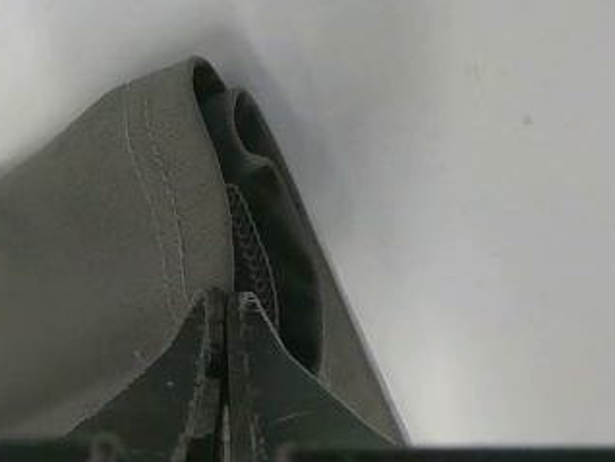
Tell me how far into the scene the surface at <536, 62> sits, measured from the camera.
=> From the lens, the surface at <536, 62> is about 18.1 cm away.
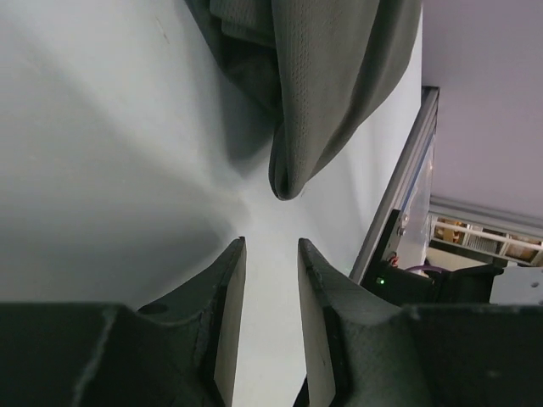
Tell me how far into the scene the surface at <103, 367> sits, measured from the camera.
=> From the lens, the surface at <103, 367> is about 3.2 cm away.
